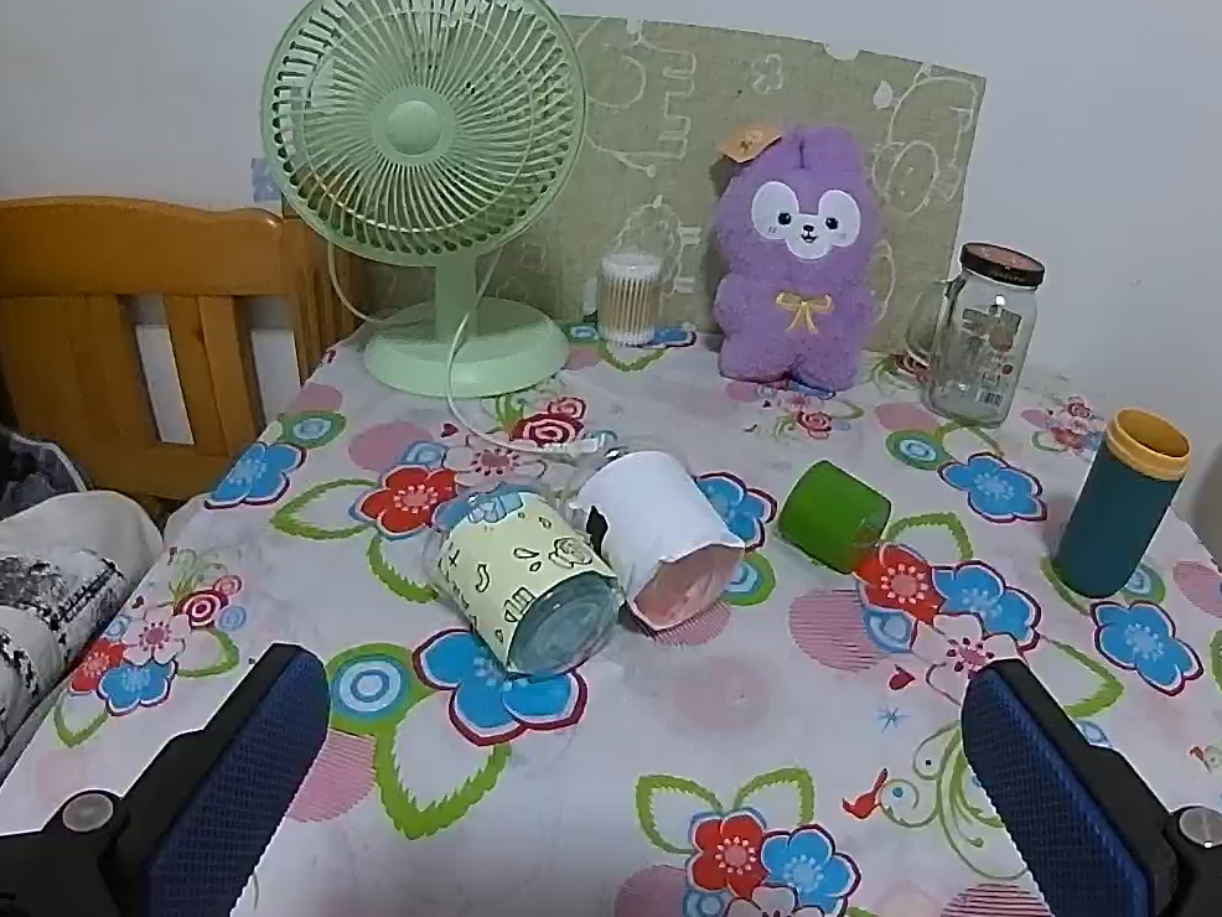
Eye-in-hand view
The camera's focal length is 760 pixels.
Tell me which of the purple plush toy and the small green cup near (835, 514) is more distant from the lens. Format: JSON
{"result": "purple plush toy"}
Tell me which of the cotton-swab tub and the pale yellow patterned cup near (526, 585) is more distant from the lens. Format: JSON
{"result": "cotton-swab tub"}
Tell me which of the green desk fan and the flowered table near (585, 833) is more distant from the lens. Format: JSON
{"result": "green desk fan"}
The pale yellow patterned cup near (526, 585) width? (in centimetres) Round it. Format: JSON
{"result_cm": 9}
How far away does the white cup near (662, 542) sit from the point where this was shot? (in centimetres) Round it. Format: JSON
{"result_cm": 35}
